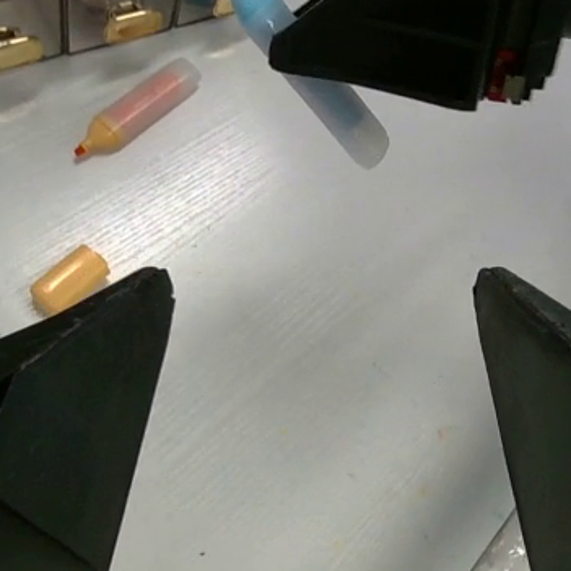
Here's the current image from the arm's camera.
Direction to move the gripper sideways, toward the orange marker located at (139, 108): left.
Compared with the orange marker located at (139, 108), the uncapped blue marker located at (308, 83) sits to the right in the photo.
the depth move for the uncapped blue marker located at (308, 83) to reach the orange marker located at (139, 108), relative to the camera, is farther
